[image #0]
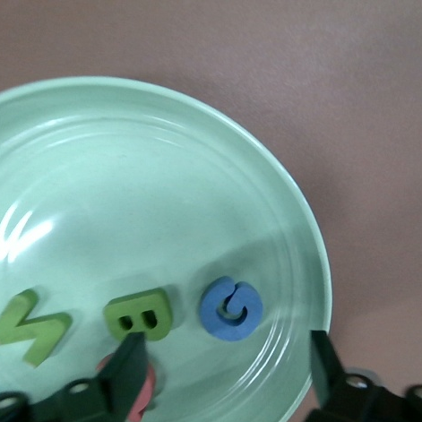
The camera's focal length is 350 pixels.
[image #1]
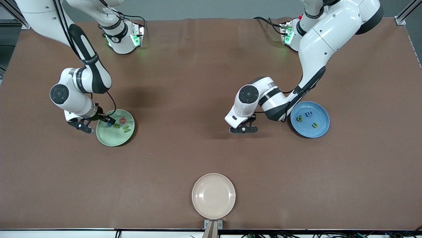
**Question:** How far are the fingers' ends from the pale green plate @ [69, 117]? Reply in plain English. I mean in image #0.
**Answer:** Approximately 12.4cm.

